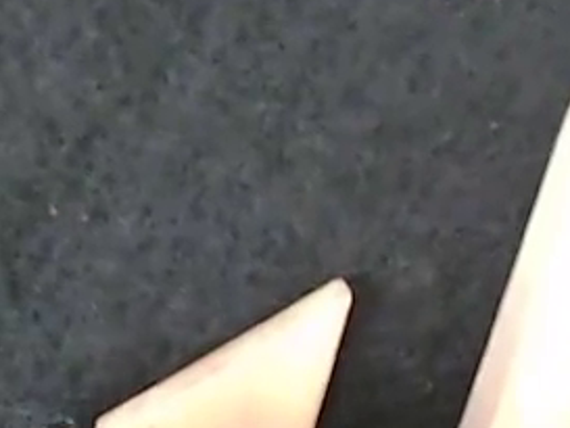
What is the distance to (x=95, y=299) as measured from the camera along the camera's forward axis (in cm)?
11.3

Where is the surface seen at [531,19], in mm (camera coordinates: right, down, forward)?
(26, -20, 109)

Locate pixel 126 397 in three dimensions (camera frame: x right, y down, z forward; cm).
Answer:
(-2.0, 2.3, 11.7)

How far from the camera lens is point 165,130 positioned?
0.358 feet

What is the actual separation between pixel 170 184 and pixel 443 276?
0.034 meters

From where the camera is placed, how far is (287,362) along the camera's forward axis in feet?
0.379

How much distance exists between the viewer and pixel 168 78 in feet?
0.353

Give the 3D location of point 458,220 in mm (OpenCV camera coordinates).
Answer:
(20, 1, 113)

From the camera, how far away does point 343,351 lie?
0.117 metres

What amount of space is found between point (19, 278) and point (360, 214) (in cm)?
4.1

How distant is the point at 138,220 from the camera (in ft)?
0.365

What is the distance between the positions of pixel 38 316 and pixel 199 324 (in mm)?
20

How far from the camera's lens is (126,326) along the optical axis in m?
0.114

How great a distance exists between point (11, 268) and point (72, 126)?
1.9 cm

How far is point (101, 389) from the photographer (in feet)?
0.381

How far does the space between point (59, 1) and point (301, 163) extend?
0.033 meters

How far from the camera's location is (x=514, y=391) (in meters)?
0.116
